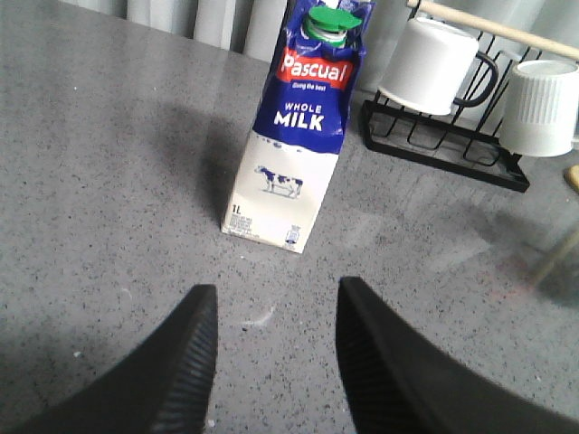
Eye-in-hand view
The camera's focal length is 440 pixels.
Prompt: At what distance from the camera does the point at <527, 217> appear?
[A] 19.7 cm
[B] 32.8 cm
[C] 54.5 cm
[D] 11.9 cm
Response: C

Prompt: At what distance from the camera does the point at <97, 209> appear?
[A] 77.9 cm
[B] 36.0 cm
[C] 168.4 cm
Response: B

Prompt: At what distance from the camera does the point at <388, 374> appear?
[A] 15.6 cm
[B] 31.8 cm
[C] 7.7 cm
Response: C

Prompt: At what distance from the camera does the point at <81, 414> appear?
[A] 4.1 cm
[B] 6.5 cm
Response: B

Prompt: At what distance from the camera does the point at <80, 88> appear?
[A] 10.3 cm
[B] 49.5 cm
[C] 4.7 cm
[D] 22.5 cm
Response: B

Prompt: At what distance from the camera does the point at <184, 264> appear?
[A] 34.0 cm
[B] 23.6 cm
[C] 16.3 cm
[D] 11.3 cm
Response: A

